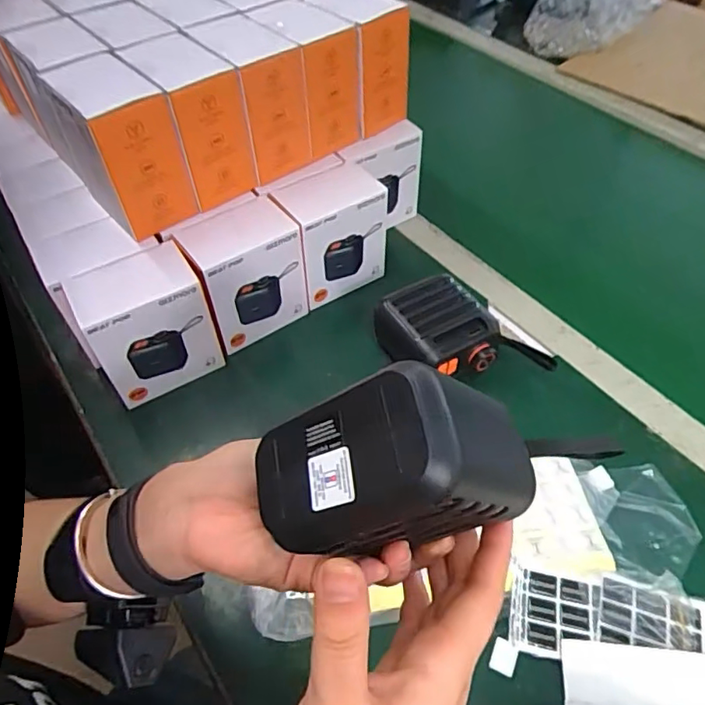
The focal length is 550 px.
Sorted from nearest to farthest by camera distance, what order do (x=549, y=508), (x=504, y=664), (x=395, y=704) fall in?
(x=395, y=704) → (x=504, y=664) → (x=549, y=508)

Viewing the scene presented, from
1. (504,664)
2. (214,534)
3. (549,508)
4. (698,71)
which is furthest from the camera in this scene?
(698,71)

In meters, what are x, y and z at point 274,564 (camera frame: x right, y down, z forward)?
(-0.036, 0.096, 0.248)

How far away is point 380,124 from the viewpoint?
2.004 ft

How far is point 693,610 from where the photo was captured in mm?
376

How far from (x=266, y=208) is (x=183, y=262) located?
10.1 cm

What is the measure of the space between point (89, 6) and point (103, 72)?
0.17 meters

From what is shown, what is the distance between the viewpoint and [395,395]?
0.19 meters

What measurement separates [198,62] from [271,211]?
0.434 feet

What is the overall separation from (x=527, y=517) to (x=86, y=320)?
371 millimetres

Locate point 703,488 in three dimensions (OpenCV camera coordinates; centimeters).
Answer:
(28.5, 11.0, 44.3)

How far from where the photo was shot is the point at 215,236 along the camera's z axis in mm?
483

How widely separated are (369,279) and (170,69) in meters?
0.27

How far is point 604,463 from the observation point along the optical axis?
1.483 feet

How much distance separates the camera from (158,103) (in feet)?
1.37

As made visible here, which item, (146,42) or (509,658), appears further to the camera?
(146,42)

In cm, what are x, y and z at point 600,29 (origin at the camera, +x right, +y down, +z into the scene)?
(42.9, -55.9, 94.5)

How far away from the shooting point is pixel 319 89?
505 millimetres

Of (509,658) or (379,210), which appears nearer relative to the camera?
(509,658)

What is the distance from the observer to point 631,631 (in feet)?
1.20

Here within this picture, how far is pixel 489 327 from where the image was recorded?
488mm

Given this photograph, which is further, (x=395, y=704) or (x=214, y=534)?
(x=214, y=534)

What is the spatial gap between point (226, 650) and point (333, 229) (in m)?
0.36
